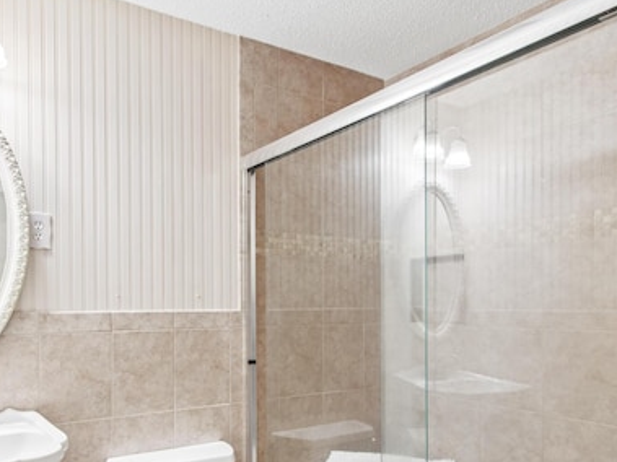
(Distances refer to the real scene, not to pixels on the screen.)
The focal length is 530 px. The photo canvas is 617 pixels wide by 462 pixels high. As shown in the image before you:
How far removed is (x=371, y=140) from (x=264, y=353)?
930 mm

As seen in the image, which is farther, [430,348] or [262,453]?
[262,453]

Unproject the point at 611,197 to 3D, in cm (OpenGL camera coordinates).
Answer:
(61, 6, -121)

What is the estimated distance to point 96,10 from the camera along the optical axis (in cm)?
187

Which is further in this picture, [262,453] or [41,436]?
[262,453]

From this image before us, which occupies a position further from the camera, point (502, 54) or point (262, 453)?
point (262, 453)

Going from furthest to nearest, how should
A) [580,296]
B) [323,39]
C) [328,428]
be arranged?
1. [323,39]
2. [328,428]
3. [580,296]

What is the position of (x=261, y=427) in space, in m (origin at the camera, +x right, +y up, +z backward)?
(-0.19, -0.78, -2.04)

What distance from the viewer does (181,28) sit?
2068mm

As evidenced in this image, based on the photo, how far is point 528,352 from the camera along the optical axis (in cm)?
133

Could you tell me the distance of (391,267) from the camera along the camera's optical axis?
1.58 meters

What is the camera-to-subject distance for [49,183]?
1.69 m

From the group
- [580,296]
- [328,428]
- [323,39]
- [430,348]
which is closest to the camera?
[580,296]

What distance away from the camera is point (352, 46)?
2.34 metres

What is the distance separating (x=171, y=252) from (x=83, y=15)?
886 millimetres

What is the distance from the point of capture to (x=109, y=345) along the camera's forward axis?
1753 millimetres

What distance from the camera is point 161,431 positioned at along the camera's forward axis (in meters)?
1.83

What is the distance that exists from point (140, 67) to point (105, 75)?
0.15 m

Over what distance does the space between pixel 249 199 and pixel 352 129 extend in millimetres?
587

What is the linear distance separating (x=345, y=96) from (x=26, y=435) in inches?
76.2

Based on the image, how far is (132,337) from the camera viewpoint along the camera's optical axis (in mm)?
1810

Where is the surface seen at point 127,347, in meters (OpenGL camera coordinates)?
(-0.64, -0.41, -1.79)

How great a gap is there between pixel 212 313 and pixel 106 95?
2.92 ft
